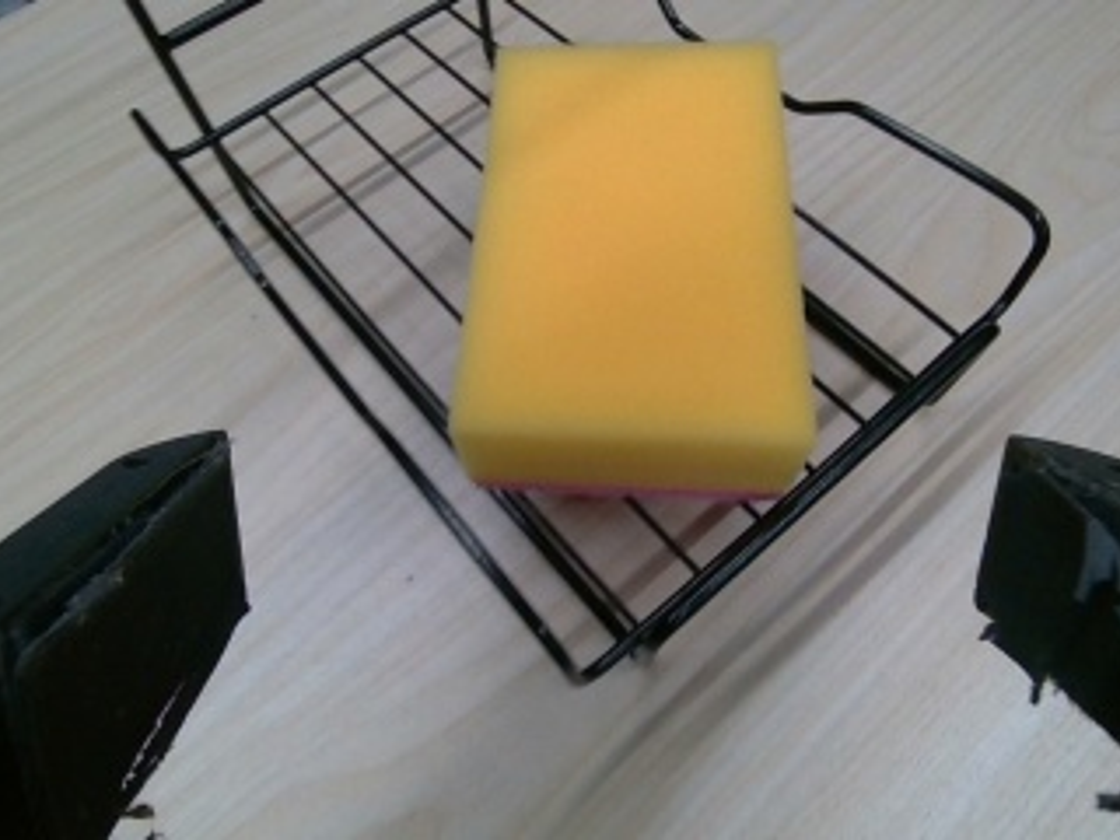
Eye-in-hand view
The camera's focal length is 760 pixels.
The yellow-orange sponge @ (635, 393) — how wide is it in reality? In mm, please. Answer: Looks like 68 mm.
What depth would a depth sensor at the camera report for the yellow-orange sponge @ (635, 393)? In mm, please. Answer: I'd say 149 mm.
